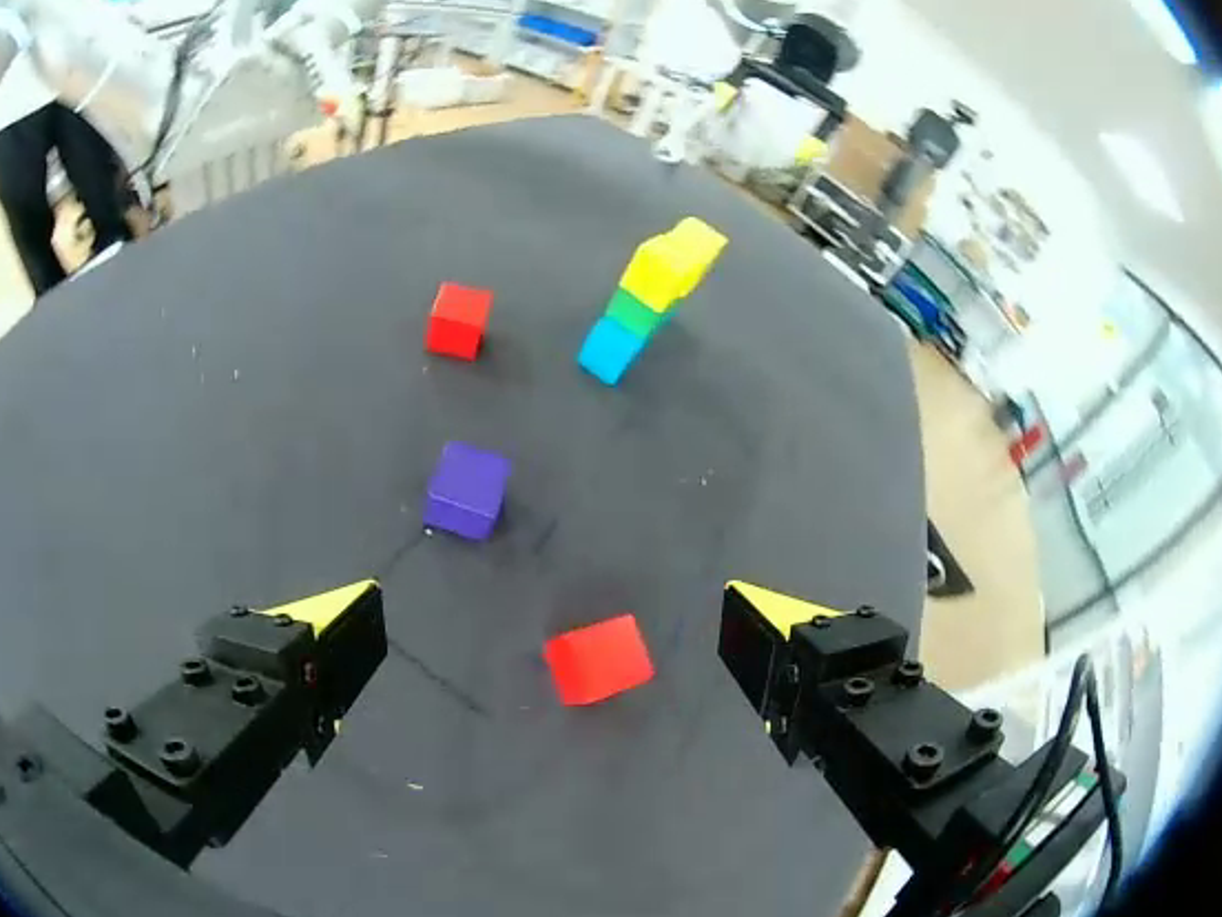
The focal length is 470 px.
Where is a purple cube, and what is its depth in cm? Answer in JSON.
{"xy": [468, 490], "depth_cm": 19.0}
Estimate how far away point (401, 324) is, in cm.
27.0
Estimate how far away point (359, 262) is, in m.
0.291
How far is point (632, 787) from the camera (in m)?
0.158
